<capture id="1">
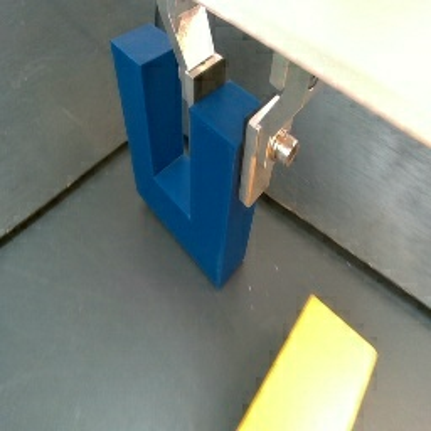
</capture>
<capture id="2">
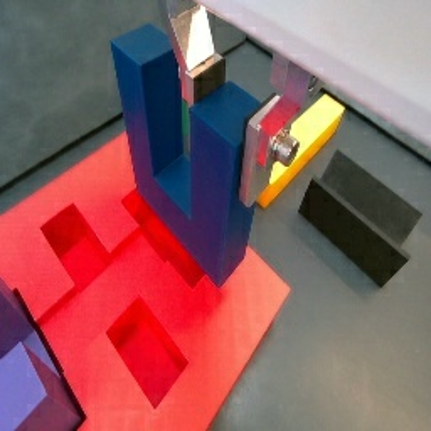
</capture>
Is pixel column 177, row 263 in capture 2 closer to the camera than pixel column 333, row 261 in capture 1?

No.

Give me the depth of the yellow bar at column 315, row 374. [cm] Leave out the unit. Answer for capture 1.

12.8

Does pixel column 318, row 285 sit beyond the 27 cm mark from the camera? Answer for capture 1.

No.

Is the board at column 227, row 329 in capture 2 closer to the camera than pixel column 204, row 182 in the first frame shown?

No.

